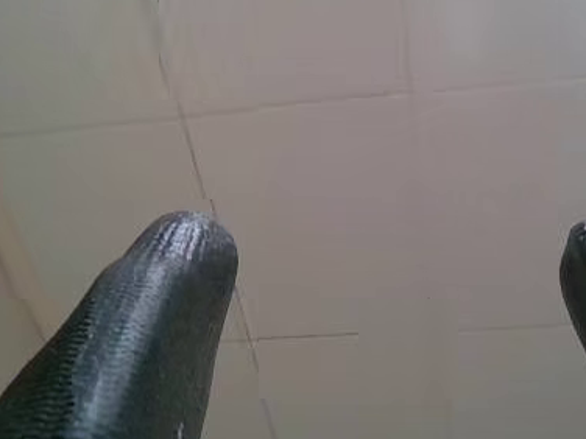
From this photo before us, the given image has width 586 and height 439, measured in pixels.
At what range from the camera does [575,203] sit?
511 mm

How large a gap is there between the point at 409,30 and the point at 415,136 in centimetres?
8.7

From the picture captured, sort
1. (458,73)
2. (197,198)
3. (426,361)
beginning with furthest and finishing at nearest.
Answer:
(426,361) > (197,198) > (458,73)

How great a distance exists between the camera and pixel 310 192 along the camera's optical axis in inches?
21.05

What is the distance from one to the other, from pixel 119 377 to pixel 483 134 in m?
0.460

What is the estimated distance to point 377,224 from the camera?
0.546 m

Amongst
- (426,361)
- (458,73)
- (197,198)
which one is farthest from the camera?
(426,361)

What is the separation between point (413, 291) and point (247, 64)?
0.260m

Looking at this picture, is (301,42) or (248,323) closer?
(301,42)

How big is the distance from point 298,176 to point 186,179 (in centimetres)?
9.4

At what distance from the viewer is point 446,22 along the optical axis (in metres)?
0.438

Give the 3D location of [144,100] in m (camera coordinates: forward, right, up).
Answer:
(0.502, -0.115, 0.093)

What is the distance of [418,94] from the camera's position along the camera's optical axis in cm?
47.2

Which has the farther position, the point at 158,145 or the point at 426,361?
the point at 426,361

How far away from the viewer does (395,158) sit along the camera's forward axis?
50.7 centimetres

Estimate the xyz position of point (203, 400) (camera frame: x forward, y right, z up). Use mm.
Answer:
(90, -12, -25)

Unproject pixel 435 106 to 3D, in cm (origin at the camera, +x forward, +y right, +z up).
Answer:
(47.6, 11.0, 8.6)

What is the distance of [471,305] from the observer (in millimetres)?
588

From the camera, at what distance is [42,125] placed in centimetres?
52.6

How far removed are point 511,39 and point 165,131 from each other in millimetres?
277

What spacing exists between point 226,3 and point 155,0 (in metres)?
0.051

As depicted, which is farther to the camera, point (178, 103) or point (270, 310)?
point (270, 310)

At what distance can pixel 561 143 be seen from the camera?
482 millimetres
